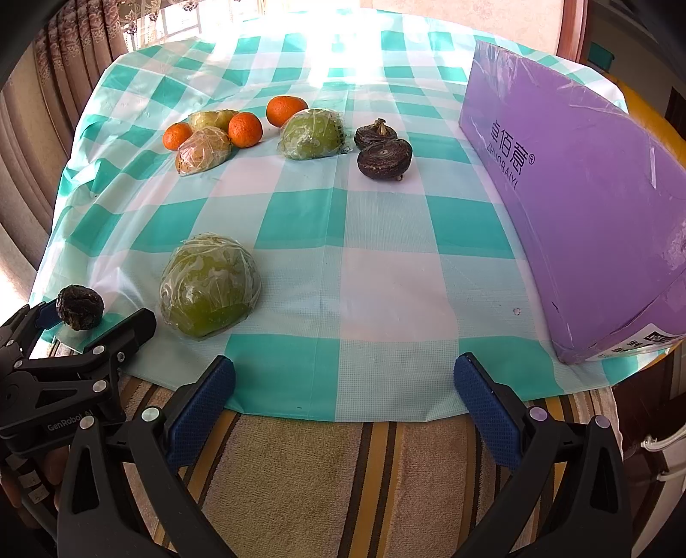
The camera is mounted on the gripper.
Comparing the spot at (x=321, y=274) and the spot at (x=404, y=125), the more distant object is the spot at (x=404, y=125).
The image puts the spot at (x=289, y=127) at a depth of 19.5 cm.
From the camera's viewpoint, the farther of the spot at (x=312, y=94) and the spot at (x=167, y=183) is the spot at (x=312, y=94).
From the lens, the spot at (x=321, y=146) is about 19.7 cm away.
